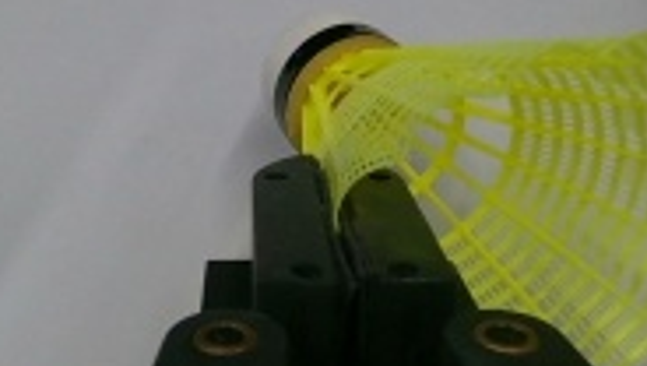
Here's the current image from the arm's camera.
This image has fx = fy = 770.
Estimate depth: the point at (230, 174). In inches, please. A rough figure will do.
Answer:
6
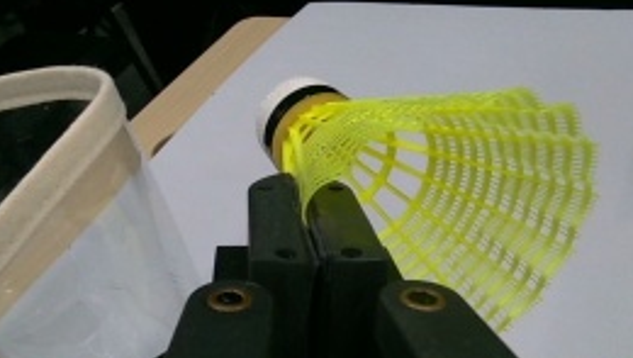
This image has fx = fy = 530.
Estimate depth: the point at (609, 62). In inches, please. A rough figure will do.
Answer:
18
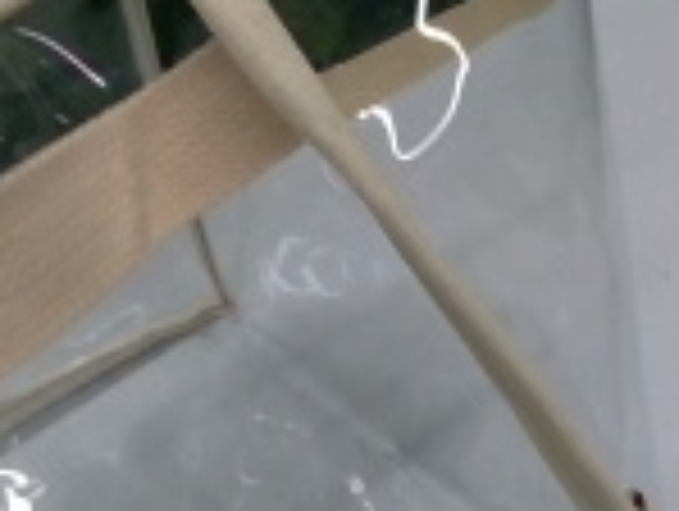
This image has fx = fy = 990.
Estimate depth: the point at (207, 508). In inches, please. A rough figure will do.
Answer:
12
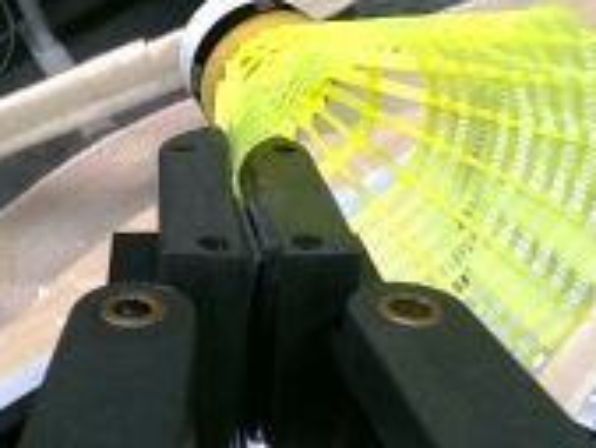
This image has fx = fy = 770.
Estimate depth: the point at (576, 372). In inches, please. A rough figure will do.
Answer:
5
